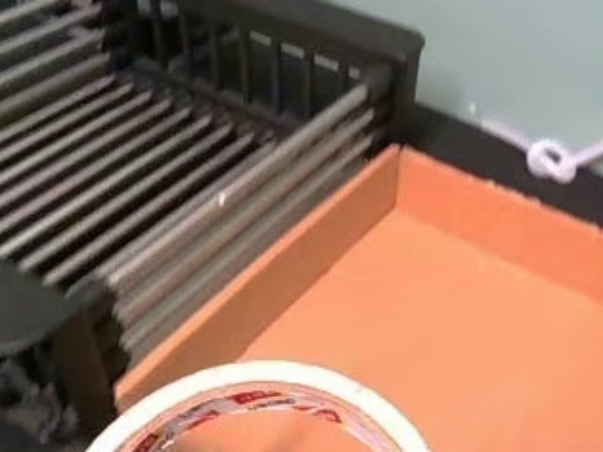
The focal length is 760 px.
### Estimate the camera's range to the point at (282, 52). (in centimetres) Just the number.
43.4

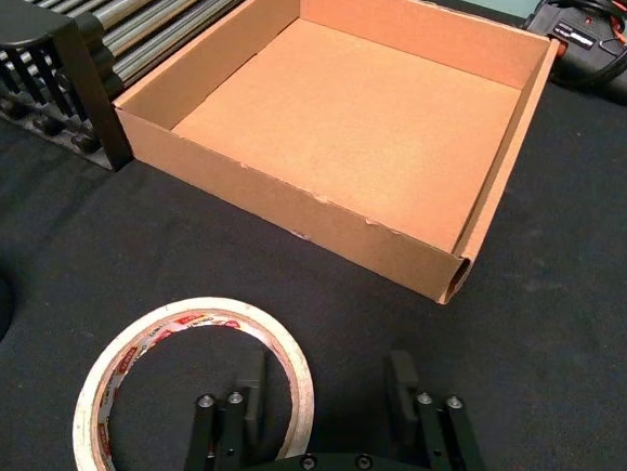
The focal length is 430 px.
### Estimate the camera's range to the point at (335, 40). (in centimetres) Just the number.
33.8

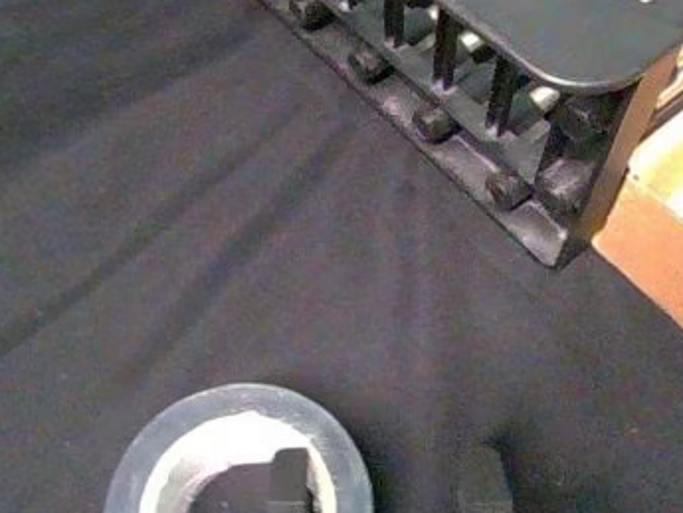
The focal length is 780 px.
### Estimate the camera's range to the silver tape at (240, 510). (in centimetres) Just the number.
18.8

